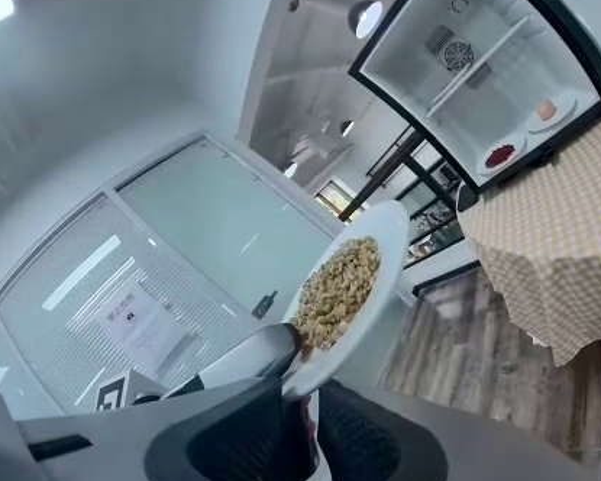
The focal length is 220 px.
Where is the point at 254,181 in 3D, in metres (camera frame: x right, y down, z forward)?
(-0.375, -0.483, 1.773)

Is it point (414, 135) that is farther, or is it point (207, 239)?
point (207, 239)

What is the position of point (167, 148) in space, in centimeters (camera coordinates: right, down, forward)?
(-106.8, -77.5, 159.9)

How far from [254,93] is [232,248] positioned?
1288 mm

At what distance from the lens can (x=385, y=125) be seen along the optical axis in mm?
4874

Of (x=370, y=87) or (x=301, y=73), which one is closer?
(x=370, y=87)

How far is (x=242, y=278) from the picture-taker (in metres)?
1.362

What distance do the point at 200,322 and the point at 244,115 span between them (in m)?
1.679

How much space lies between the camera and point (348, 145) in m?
5.670

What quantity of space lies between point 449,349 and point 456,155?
109.9 centimetres

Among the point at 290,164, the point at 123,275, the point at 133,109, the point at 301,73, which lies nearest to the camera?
the point at 123,275

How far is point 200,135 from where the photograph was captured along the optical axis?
1.781 metres

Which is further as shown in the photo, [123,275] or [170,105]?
[170,105]

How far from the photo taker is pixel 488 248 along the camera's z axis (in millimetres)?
399

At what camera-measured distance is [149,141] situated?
1.582 metres

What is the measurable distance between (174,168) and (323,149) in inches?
157.60

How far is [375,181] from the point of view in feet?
4.902

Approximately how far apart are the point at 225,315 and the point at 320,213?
1070mm

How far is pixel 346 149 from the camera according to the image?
18.786 ft

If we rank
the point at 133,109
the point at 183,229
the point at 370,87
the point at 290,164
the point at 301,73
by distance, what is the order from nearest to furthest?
1. the point at 370,87
2. the point at 183,229
3. the point at 133,109
4. the point at 301,73
5. the point at 290,164

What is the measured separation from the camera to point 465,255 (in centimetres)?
132.6

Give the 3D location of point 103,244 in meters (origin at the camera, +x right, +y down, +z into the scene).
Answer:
(-1.216, -0.020, 1.097)

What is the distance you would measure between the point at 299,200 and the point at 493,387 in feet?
5.629
